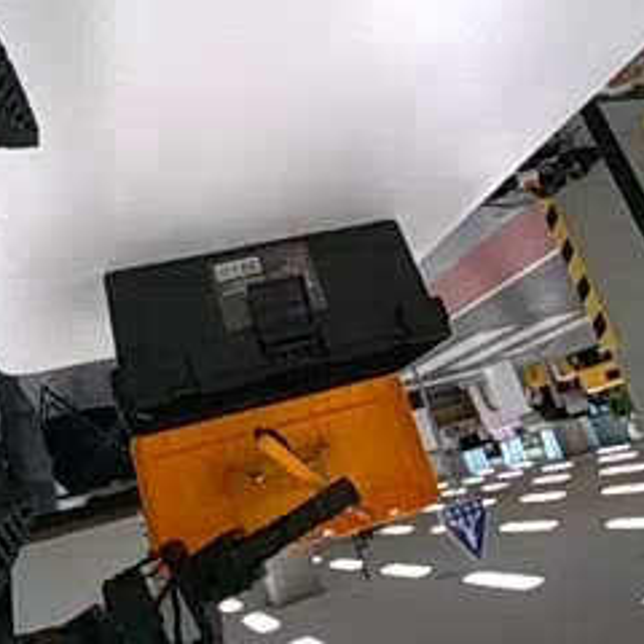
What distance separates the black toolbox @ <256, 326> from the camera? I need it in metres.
0.585 m
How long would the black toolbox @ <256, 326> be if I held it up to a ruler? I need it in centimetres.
32.7 cm
